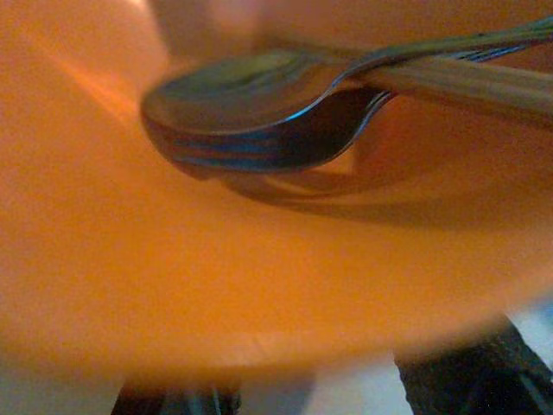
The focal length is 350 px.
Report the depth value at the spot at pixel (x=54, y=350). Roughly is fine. 7 cm or so.
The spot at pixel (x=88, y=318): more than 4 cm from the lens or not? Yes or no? yes
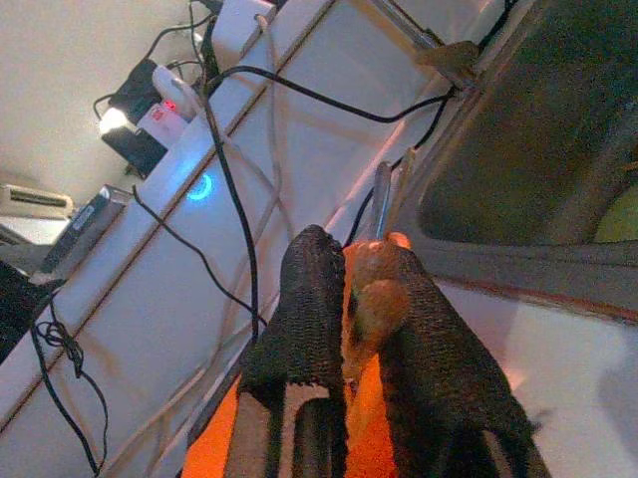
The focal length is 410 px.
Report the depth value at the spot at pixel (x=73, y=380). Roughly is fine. 45 cm or so.
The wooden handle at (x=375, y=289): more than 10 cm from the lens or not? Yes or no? no
